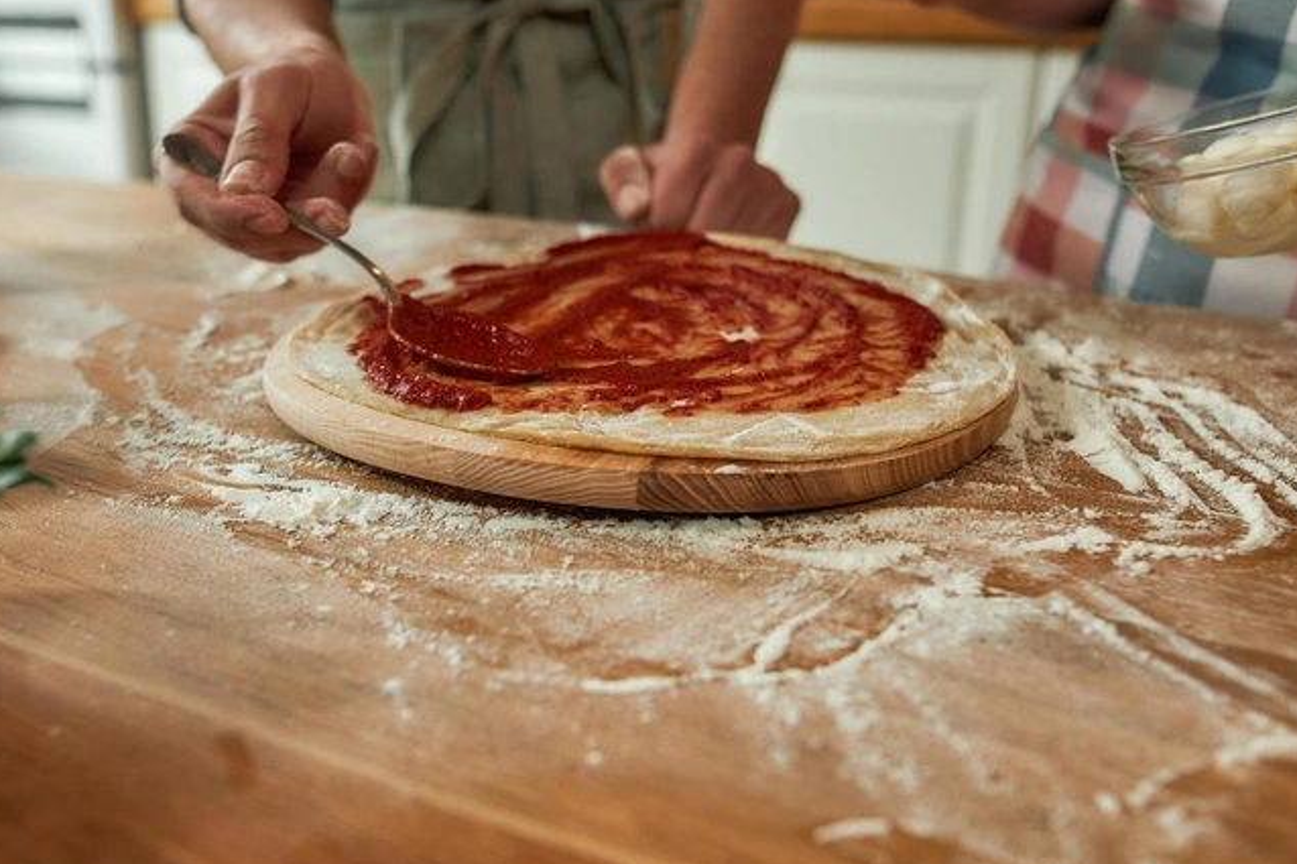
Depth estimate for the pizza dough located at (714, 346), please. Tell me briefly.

The depth is 0.820 metres.

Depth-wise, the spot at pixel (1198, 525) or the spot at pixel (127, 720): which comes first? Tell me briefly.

The nearer one is the spot at pixel (127, 720).

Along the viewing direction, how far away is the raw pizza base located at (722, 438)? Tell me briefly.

0.709 metres from the camera.

